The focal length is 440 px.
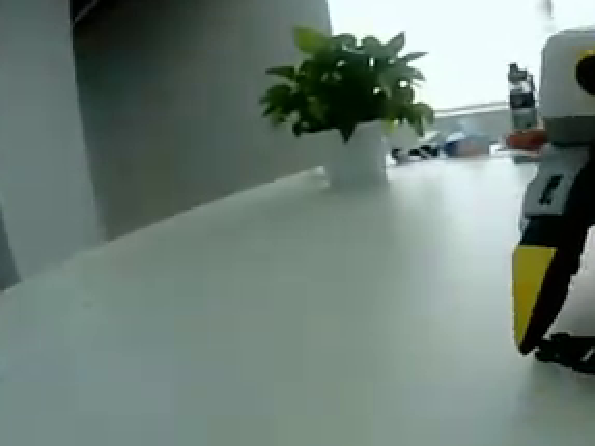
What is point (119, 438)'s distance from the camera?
0.177m

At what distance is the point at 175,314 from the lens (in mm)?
339

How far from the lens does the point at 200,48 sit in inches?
101.89

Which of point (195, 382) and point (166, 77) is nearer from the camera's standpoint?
point (195, 382)

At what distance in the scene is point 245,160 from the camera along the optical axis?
2.607 m

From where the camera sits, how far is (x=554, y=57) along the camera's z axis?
0.185 m

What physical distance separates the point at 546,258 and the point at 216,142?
262.7cm

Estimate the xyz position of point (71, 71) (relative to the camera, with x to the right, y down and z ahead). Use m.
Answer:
(-1.478, -0.973, 2.430)

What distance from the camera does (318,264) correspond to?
383 mm

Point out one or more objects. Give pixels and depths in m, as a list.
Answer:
- white table [125, 436]: 0.178 m
- potted plant [349, 94]: 0.877 m

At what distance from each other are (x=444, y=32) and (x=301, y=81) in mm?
1523

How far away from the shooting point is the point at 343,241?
0.444 meters

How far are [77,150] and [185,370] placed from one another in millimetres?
2685

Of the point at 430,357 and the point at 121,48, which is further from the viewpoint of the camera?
the point at 121,48

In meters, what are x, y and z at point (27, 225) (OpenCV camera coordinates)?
(-1.573, -0.035, 2.197)

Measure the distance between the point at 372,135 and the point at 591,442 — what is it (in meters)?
0.817

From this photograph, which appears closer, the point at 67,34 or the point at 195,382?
the point at 195,382

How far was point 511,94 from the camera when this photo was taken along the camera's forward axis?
105.5cm
